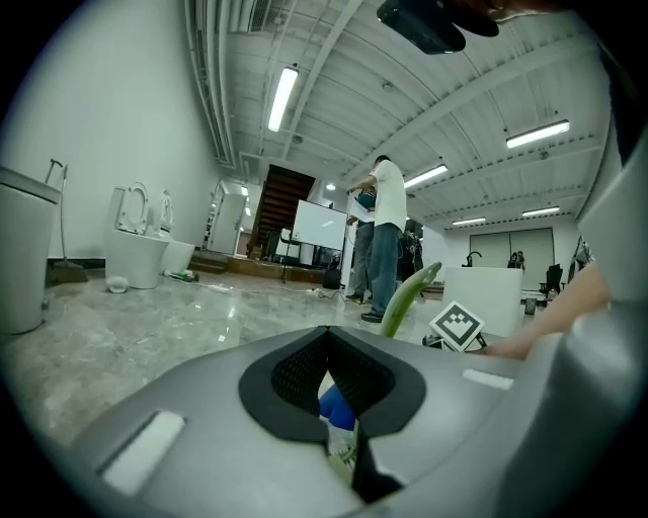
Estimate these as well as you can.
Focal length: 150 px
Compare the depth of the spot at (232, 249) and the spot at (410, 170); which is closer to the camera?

spot at (410, 170)

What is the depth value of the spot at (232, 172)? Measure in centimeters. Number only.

354

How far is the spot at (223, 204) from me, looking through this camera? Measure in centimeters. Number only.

413

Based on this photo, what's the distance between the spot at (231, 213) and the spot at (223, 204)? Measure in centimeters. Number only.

43

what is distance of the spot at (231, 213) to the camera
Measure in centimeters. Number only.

419

